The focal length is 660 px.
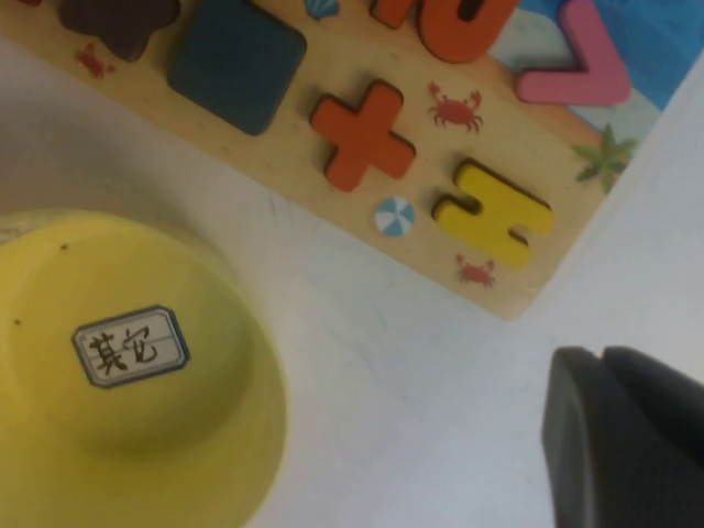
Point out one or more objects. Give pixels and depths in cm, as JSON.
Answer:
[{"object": "orange plus", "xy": [363, 134], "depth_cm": 21.7}]

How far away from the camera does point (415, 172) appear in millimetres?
224

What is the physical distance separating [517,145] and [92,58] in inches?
5.58

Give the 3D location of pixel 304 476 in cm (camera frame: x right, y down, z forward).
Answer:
(-1.5, 8.1, 26.3)

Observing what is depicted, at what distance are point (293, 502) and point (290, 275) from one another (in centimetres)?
9.4

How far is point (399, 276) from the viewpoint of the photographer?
24.1 centimetres

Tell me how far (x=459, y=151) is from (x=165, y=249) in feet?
0.354

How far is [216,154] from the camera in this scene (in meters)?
0.226

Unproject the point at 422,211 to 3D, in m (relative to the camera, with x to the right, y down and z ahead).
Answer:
(0.028, -0.021, 0.229)

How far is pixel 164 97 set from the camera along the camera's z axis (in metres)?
0.220

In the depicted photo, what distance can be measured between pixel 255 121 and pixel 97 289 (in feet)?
0.282

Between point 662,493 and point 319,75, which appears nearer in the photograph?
point 662,493

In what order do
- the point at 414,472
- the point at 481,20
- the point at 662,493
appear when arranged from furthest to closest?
the point at 414,472 → the point at 481,20 → the point at 662,493

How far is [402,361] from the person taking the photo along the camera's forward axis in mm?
249

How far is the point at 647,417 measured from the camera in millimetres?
89

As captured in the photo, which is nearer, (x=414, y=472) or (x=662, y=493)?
(x=662, y=493)

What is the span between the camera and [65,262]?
240mm

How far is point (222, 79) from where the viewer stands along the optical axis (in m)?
0.212
